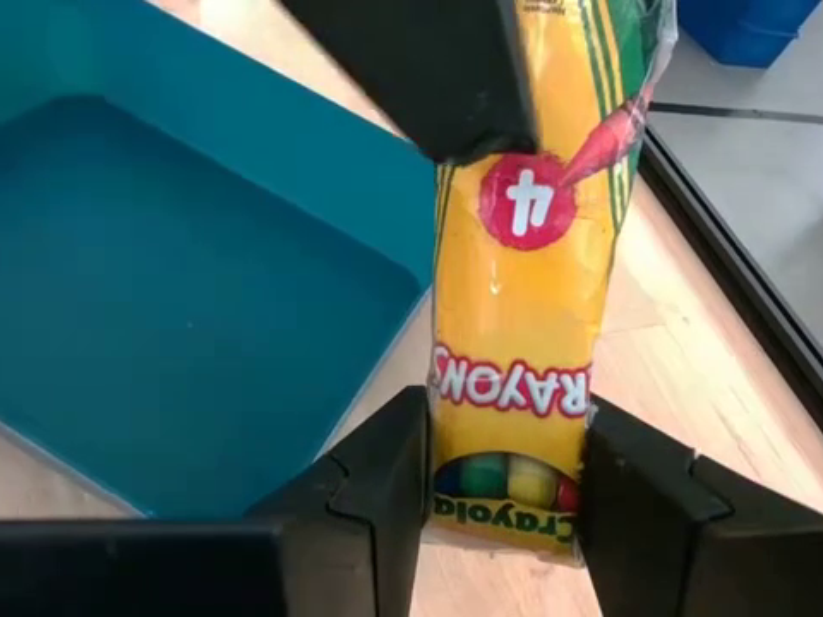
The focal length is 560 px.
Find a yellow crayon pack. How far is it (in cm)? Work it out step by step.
Location: (530, 206)
Endpoints: (437, 244), (607, 277)
Apparent size = sqrt((607 - 437)**2 + (277 - 244)**2) = 173 px
True size ~ 2.7 cm
Distance = focal length * true size / apparent size = 560 * 2.7 / 173 = 8.7 cm
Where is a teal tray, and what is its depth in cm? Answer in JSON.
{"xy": [162, 223], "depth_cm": 27.4}
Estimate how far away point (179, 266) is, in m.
0.26
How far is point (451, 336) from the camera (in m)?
0.09
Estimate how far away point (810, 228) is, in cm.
208.3
